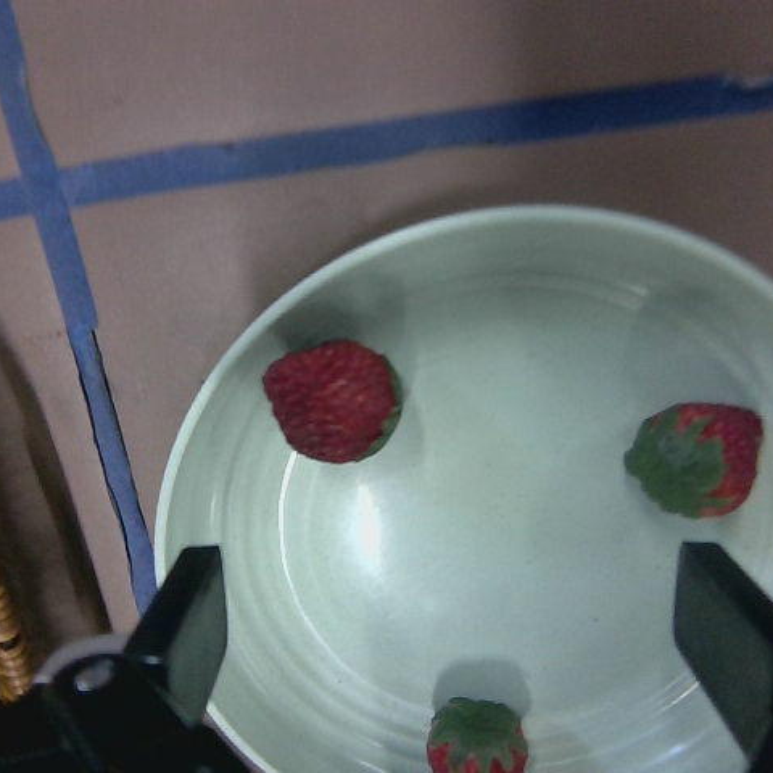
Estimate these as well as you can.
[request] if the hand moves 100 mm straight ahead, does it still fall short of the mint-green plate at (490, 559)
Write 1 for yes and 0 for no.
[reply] 0
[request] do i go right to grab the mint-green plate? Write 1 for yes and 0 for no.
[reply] 1
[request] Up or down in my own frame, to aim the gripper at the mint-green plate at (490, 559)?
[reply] down
